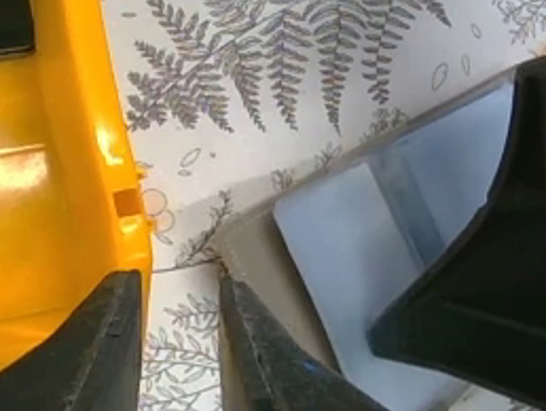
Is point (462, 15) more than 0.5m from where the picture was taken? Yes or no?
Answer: No.
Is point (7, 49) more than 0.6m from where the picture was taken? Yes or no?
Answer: No.
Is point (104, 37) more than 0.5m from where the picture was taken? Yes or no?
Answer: No.
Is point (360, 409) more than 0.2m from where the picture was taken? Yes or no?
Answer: No.
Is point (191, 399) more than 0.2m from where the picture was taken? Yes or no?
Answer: Yes.
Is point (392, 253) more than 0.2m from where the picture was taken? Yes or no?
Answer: Yes.
